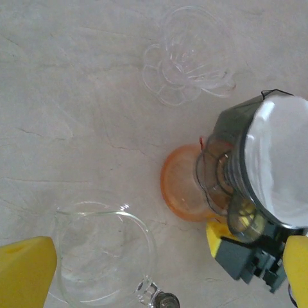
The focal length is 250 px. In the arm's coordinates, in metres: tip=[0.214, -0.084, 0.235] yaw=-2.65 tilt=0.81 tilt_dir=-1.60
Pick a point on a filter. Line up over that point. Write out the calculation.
Filter: at (293, 160)
Spot straight below the gripper: (79, 225)
Error right in the image ~ 0.130 m
Error up in the image ~ 0.053 m
Image right, in the arm's axes = (cos(yaw), sin(yaw)) = (cos(-2.65), sin(-2.65)) = (-0.882, -0.472)
Image up, in the arm's axes = (-sin(yaw), cos(yaw)) = (0.472, -0.882)
Move = error right * image right + error up * image up = 0.130 * (-0.882, -0.472) + 0.053 * (0.472, -0.882) = (-0.090, -0.108) m
Goal = tip + move = (0.214, -0.084) + (-0.090, -0.108) = (0.124, -0.192) m
Length of the move = sqrt((-0.090)**2 + (-0.108)**2) = 0.141 m
Already lined up (within 0.02 m)? 0.141 >= 0.02, so no
